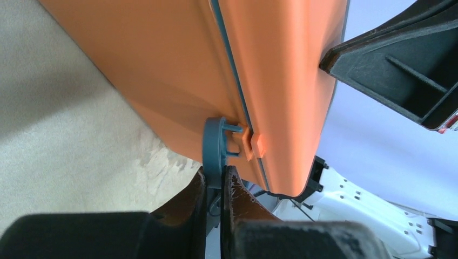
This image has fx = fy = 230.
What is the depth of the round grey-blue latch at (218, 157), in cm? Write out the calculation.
Actual span ~ 3.8 cm
Edge pixels: (213, 187), (225, 119)
Span in pixels = sqrt((225 - 213)**2 + (187 - 119)**2) = 69 px
Depth = focal length * actual span / span in pixels = 230 * 3.8 / 69 = 12.7 cm
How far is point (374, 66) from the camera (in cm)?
13.5
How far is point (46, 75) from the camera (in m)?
0.147
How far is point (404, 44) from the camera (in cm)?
13.2
